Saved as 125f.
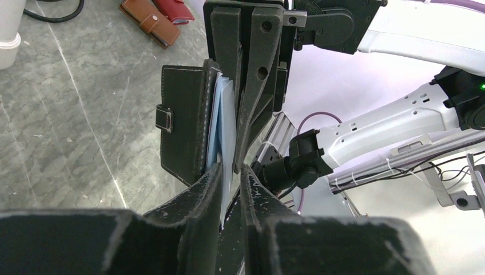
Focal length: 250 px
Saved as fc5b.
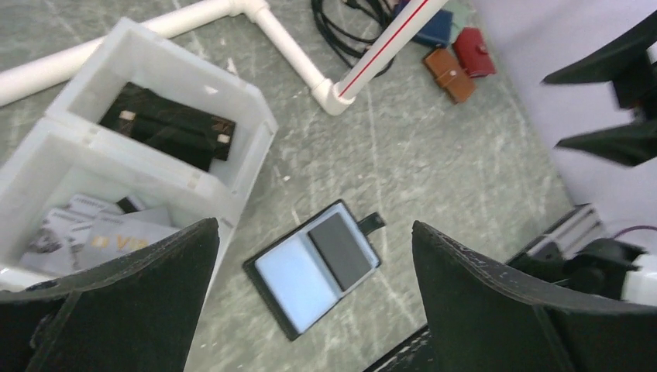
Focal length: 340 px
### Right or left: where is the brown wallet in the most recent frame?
Right

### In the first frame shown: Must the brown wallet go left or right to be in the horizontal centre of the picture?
Right

